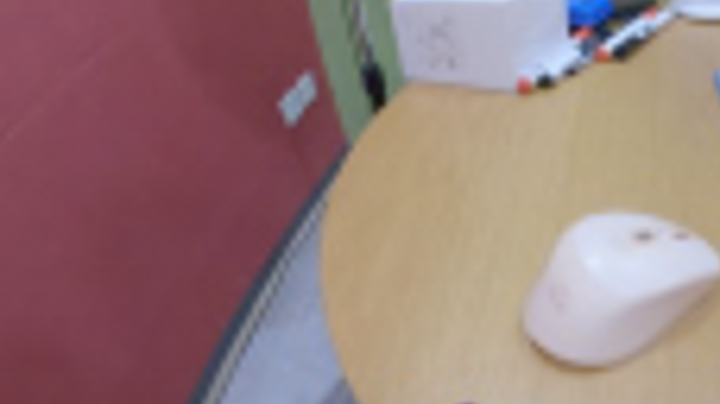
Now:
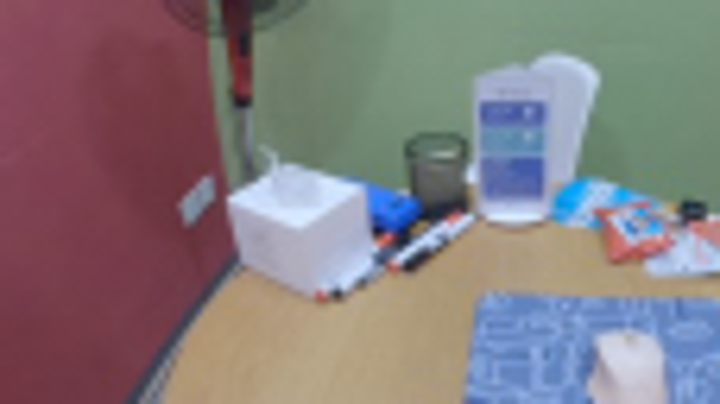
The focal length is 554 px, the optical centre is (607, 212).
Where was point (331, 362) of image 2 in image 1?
[561, 144]
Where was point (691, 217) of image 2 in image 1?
out of view
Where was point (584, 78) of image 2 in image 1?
out of view
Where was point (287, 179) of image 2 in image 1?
out of view
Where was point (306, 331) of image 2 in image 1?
[515, 121]
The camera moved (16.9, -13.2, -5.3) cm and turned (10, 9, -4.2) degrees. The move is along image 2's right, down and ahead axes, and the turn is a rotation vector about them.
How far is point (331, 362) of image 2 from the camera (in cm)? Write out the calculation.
Same point in image 1: (561, 144)
Lens distortion: too large to triangulate
Depth by eye ≈ 48.3 cm
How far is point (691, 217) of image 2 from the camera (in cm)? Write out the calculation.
Same point in image 1: out of view, so can't triangulate
Depth by eye ≈ 80.4 cm
